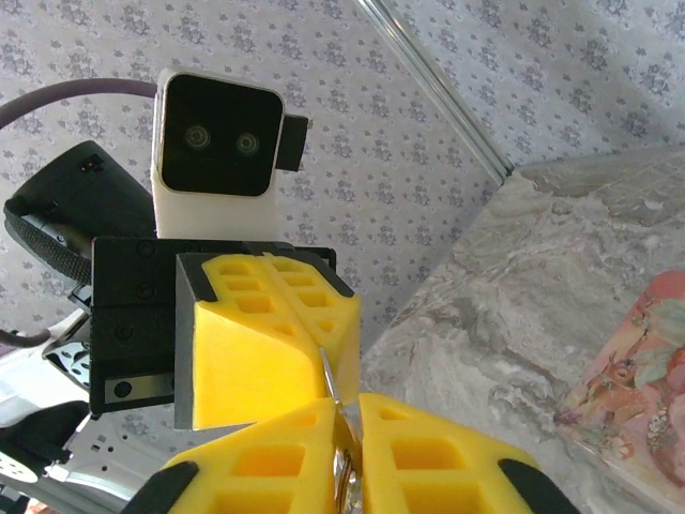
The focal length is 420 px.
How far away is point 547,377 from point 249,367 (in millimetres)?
476

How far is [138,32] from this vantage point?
684 mm

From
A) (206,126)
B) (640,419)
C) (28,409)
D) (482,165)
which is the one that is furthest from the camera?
(482,165)

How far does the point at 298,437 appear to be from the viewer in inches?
2.83

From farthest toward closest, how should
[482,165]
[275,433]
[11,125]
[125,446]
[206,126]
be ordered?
[482,165]
[11,125]
[125,446]
[206,126]
[275,433]

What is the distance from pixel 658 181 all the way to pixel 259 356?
66.4 cm

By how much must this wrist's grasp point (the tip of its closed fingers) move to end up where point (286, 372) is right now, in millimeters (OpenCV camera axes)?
(-15, -8, 8)

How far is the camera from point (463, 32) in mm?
733

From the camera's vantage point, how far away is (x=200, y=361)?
11.0 centimetres

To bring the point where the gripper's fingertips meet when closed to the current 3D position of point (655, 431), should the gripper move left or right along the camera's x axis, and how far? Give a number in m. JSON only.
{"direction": "right", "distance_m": 0.221}

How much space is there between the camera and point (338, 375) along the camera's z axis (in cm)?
10.5

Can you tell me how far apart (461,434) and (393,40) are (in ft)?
2.92

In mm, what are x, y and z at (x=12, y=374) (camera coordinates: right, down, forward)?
(-260, 92, 325)

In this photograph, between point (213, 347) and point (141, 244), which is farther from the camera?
point (141, 244)

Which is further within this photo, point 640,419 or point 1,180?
point 1,180

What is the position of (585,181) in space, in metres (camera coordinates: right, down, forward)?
(0.400, -0.126, 0.685)

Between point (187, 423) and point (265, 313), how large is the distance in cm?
3.9

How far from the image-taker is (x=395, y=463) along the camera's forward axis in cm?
6.4

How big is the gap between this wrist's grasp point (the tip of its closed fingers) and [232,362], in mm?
33

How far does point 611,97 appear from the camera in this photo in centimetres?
63.0

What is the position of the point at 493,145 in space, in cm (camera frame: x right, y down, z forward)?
(32.7, -24.5, 90.8)

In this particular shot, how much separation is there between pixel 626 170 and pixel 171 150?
2.288 feet

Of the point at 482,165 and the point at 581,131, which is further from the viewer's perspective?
the point at 482,165

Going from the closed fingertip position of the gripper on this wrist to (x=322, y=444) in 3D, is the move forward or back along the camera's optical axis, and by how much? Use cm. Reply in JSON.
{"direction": "back", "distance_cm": 2.4}

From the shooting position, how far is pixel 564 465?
40.6 centimetres

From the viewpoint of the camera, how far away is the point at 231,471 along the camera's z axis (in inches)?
2.51

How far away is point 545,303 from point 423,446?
22.03 inches
